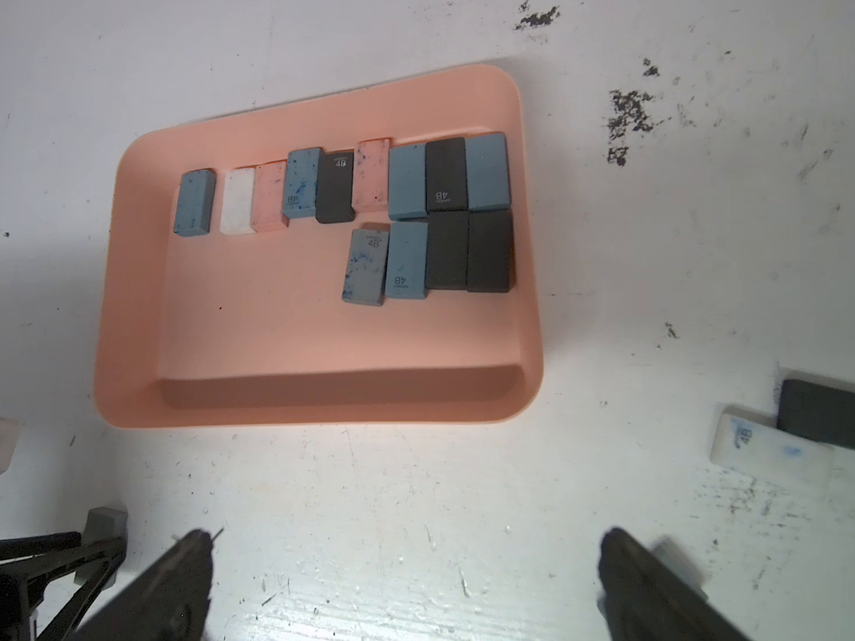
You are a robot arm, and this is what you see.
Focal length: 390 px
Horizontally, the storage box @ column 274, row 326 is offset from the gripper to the left.
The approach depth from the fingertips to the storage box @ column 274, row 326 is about 177 millimeters.
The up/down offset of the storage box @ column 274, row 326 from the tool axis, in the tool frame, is 31 millimeters down.
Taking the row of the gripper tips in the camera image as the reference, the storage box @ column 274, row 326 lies above it.
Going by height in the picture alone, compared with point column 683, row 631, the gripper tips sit higher.
